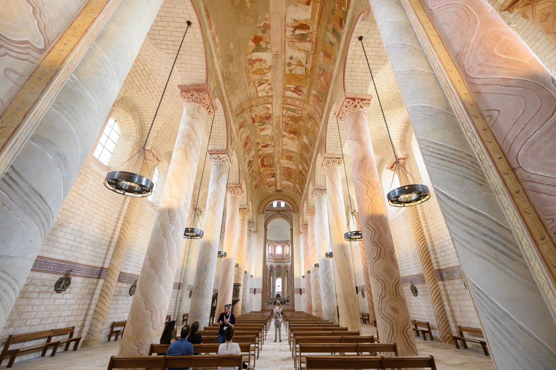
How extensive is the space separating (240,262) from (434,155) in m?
13.0

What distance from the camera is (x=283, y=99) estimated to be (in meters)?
10.5

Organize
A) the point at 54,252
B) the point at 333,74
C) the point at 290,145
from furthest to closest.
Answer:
the point at 290,145, the point at 333,74, the point at 54,252

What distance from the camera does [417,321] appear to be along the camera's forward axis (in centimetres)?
849

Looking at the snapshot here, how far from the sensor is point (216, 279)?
620 inches

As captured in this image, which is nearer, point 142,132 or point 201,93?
point 201,93

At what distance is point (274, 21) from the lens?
7.52 metres

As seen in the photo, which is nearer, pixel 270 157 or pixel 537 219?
pixel 537 219

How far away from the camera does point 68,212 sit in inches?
247

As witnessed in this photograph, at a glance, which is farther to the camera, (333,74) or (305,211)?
(305,211)

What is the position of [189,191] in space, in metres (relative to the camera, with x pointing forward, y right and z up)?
(5.11, -1.88, -0.13)

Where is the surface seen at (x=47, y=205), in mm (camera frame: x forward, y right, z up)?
(1729, -1654, -148)

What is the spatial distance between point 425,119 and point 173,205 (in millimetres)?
4319

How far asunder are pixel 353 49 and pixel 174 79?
18.4ft

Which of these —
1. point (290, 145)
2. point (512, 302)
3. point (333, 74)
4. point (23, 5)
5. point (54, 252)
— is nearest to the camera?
point (512, 302)

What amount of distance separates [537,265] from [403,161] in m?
8.71

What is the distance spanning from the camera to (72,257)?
6367 mm

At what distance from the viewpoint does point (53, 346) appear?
5594 millimetres

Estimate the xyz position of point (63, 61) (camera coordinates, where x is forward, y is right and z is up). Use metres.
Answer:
(1.97, -1.76, 1.01)

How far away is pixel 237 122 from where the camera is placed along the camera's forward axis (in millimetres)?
10391

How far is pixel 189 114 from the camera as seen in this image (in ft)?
19.1

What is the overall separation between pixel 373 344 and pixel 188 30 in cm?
746

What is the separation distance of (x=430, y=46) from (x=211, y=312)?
1188 cm
